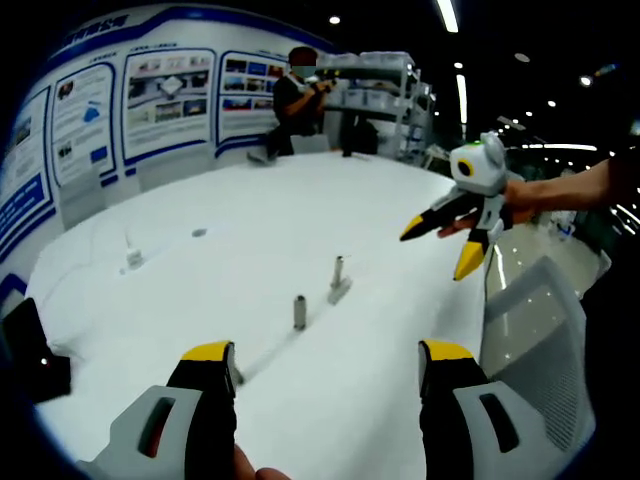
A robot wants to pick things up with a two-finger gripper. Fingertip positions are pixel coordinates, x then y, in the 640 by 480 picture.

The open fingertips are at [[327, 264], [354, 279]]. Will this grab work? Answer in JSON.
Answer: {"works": true}

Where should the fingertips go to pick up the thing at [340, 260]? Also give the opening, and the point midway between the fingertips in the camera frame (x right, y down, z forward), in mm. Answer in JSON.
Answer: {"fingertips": [[322, 272], [351, 273]], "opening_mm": 46, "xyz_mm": [21, 43, 328]}

